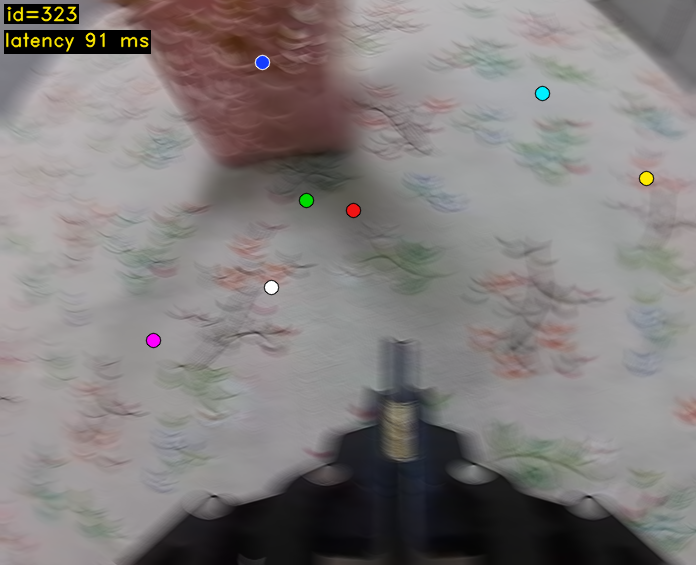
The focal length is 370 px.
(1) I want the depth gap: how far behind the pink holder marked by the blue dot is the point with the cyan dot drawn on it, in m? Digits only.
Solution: 0.05
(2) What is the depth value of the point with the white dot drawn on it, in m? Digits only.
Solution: 0.15
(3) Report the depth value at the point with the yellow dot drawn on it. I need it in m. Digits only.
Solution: 0.13
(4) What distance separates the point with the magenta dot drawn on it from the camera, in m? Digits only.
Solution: 0.15
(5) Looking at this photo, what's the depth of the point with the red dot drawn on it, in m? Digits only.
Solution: 0.15
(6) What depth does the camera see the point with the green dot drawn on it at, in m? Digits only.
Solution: 0.16
